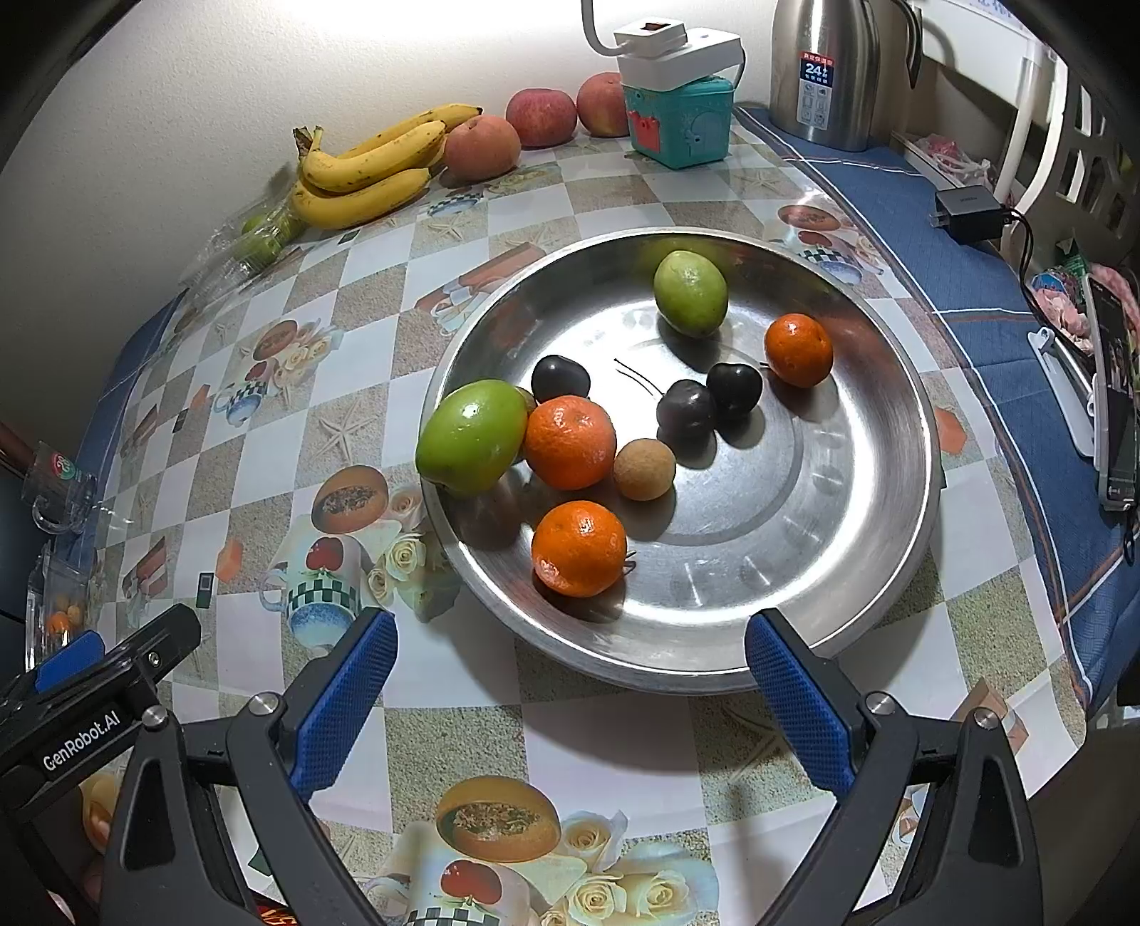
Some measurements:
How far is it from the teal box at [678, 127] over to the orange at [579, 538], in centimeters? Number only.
34.4

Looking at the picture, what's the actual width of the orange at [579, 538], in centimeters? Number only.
3.5

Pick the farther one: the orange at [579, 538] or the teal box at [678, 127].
teal box

